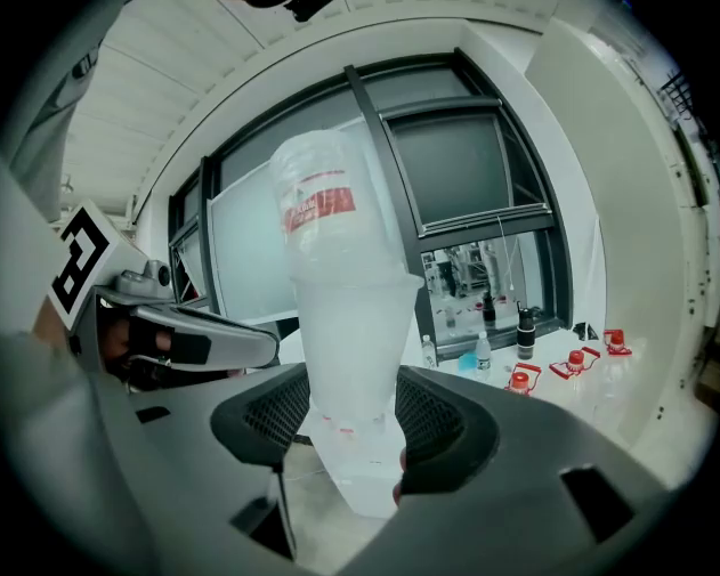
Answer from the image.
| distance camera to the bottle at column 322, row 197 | 31.6 cm |
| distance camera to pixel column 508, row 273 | 97.2 cm |
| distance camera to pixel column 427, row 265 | 102.5 cm |
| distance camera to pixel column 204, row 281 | 127.1 cm |
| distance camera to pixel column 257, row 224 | 116.0 cm |
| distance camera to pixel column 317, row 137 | 31.0 cm |
